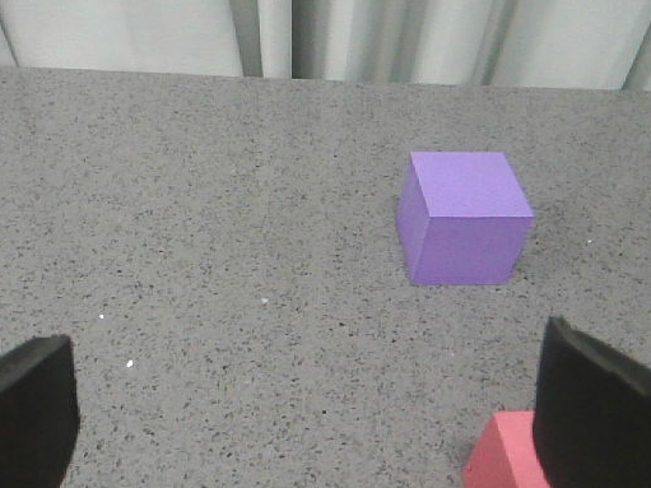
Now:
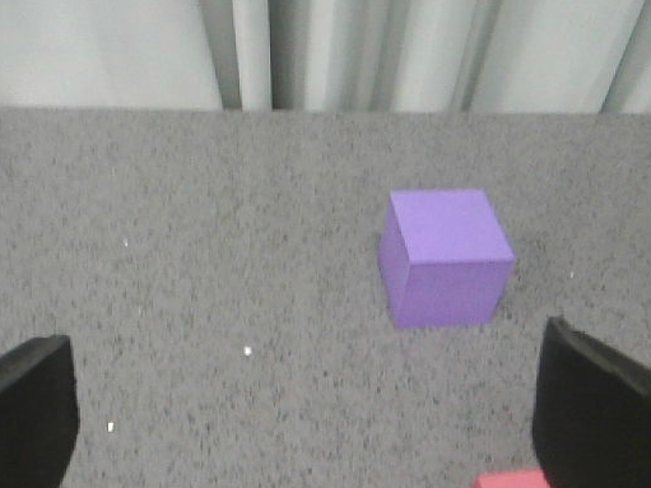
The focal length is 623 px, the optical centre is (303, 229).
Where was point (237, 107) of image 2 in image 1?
[258, 75]
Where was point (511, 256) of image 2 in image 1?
[531, 215]
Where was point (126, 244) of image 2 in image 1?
[147, 198]
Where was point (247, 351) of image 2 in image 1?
[264, 300]
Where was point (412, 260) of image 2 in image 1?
[431, 215]
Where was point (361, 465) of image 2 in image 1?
[375, 409]
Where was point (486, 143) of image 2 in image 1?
[505, 115]
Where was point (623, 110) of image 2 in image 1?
[645, 87]
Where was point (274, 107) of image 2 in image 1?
[294, 76]
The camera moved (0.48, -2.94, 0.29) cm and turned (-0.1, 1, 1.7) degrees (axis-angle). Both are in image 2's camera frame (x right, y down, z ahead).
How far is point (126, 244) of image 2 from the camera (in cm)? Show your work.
Match in image 1: (147, 198)
Lens distortion: small
Corrected for the turn = (147, 198) rotated by (0.1, -1, -1.7) degrees = (135, 202)
Shift in y = 202 - 244 = -42 px
Pixels from centre = 202 - 229 = -27 px
Depth = (focal length * move down - pixels from centre * move ahead) / shift = (623 * (-2.94) - (-27) * 0.29) / (-42) = (-1831.62 - (-7.83)) / (-42) = -1823.79 / (-42) = 43.4 cm
